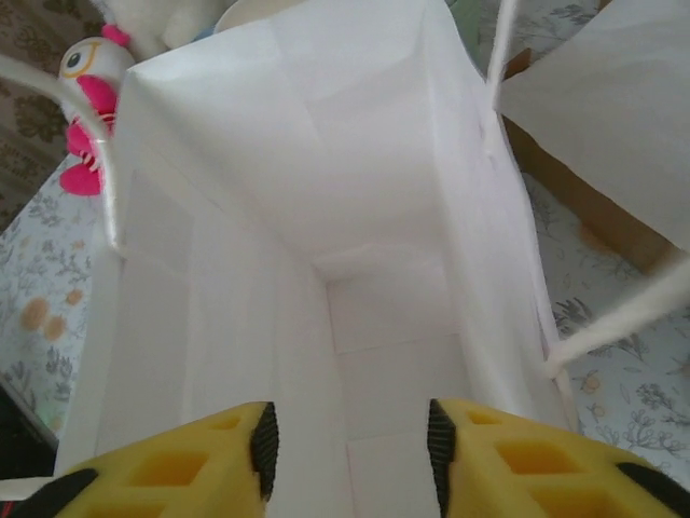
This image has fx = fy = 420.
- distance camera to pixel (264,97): 6.9 inches
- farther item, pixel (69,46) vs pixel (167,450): pixel (69,46)
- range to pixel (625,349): 12.5 inches
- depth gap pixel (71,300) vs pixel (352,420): 5.0 inches
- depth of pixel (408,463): 12.9 inches
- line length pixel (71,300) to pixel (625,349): 21.7 inches
